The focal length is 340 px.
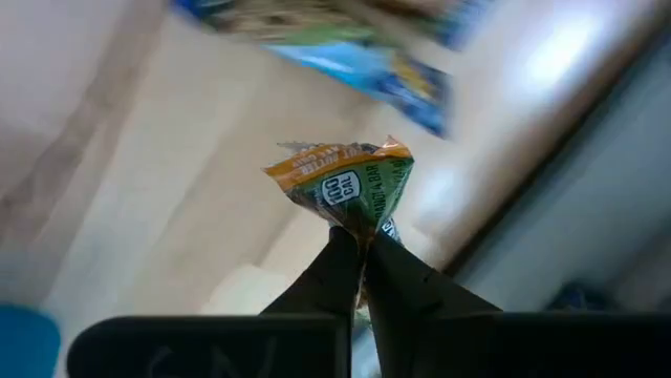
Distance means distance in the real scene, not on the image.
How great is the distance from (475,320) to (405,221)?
0.620 ft

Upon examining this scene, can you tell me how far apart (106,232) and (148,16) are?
4.19 inches

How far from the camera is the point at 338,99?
0.172m

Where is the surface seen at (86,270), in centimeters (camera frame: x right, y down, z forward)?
(-13.0, 4.3, 17.9)

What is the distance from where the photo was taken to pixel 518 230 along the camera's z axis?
252 mm

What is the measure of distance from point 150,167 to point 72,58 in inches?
2.05

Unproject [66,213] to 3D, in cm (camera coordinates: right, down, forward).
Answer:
(-12.6, 1.2, 16.1)

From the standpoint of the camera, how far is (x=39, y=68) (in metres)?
0.129

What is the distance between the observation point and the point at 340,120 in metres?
0.178

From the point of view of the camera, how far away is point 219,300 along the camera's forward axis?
21.5cm

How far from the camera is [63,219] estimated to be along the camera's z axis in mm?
162

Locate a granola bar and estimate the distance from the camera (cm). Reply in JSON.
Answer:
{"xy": [341, 189], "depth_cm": 9.5}

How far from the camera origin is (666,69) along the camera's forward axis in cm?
22.4

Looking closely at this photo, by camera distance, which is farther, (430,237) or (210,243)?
(430,237)

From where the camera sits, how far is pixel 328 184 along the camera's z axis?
0.095m

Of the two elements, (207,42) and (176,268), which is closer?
(207,42)

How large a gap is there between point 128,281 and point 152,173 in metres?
0.071

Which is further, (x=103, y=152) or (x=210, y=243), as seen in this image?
(x=210, y=243)
